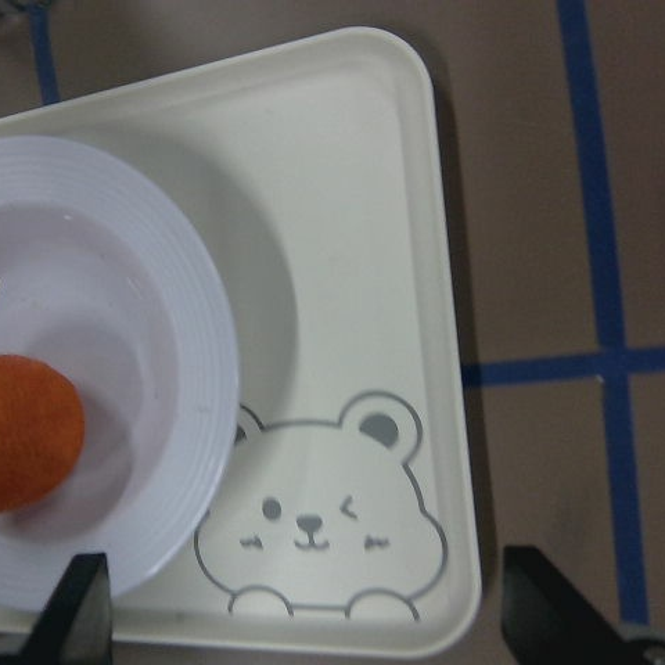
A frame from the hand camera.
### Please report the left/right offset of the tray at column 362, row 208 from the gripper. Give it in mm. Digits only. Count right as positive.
35

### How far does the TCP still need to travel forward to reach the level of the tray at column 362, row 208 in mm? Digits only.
130

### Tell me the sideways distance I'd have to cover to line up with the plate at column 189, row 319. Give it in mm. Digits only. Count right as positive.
-40

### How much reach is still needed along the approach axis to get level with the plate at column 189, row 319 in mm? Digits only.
127

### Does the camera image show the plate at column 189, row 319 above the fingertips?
yes

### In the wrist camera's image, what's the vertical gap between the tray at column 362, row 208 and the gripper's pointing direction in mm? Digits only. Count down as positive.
-98

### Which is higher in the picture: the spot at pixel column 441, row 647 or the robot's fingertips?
the robot's fingertips

